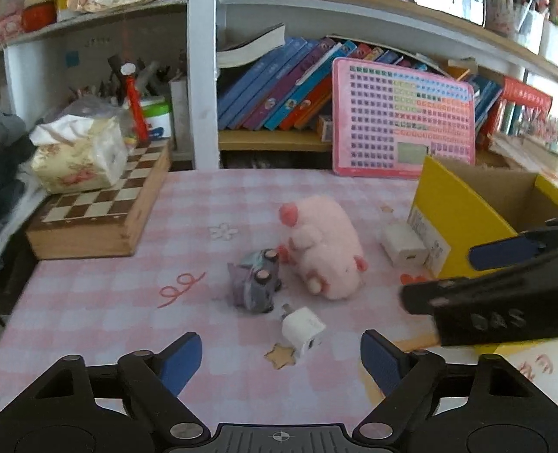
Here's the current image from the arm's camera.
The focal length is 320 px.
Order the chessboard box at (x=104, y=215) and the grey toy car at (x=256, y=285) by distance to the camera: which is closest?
The grey toy car is nearer.
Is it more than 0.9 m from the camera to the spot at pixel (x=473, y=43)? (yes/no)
No.
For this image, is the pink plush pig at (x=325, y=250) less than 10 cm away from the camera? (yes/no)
No.
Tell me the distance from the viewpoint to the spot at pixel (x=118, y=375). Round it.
About 8 cm.
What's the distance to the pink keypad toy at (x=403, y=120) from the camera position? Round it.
I'd say 55 cm.
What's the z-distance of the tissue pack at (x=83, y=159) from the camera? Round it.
Roughly 34 cm from the viewpoint.
